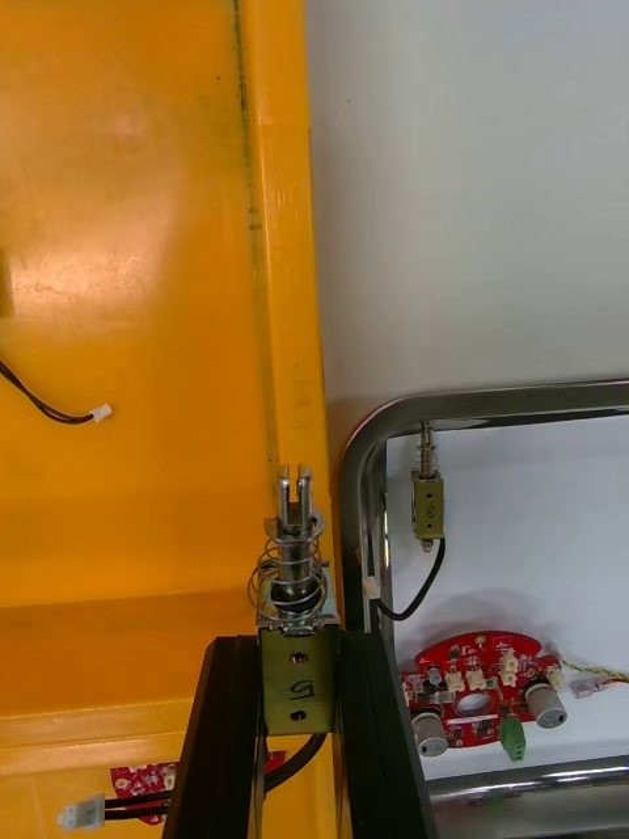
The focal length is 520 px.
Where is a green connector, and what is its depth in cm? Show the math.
Location: (511, 736)
Edge pixels: (512, 716), (512, 759)
Size in the image = 759 − 716 = 43 px
Physical size ≈ 2.2 cm
Depth = focal length × physical size / size in the image = 520 × 2.2 / 43 = 26.6 cm
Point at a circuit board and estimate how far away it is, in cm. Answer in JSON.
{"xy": [472, 686], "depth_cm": 26.7}
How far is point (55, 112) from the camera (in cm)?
20.6
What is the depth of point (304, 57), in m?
0.151
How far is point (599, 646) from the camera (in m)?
0.281
